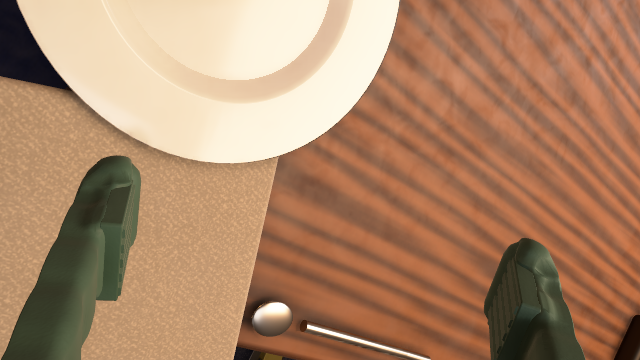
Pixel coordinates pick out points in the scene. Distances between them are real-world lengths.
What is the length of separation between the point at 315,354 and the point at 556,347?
41.1cm

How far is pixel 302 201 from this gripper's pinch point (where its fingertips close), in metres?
0.281

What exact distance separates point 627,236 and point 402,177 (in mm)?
496

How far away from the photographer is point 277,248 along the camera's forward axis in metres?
0.454

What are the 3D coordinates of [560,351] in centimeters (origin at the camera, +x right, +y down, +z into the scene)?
(6.0, 4.3, 12.3)

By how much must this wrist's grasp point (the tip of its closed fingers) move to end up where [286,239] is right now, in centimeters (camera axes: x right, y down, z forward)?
(-3.1, 3.4, 28.1)

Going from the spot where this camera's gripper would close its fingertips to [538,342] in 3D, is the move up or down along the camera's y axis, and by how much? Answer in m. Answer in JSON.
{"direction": "down", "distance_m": 0.022}

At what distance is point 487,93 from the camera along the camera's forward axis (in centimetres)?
55.0

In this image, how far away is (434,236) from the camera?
0.558m

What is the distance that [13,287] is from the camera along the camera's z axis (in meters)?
0.337

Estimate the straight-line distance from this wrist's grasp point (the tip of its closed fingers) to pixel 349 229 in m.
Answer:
0.320

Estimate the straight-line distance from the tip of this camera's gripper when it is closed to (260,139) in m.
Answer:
0.237

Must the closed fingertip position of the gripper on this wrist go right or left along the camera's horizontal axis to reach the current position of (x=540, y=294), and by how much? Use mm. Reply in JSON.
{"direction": "right", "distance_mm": 64}

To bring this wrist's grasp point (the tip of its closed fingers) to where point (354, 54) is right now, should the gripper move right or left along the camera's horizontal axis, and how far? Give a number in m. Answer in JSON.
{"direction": "right", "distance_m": 0.030}

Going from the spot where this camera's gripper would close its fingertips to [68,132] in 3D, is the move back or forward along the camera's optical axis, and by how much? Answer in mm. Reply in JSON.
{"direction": "forward", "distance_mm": 158}

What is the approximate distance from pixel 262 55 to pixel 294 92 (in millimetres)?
39

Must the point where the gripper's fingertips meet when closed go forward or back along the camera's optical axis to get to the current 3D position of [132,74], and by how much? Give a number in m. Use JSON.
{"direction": "forward", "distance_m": 0.167}

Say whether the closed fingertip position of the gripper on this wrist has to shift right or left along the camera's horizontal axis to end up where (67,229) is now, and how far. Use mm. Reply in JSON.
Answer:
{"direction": "left", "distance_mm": 65}

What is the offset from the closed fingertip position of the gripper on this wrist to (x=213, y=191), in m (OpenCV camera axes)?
(-0.085, -0.011, 0.221)

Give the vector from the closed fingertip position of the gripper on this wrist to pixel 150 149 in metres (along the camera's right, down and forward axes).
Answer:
(-0.124, -0.043, 0.188)
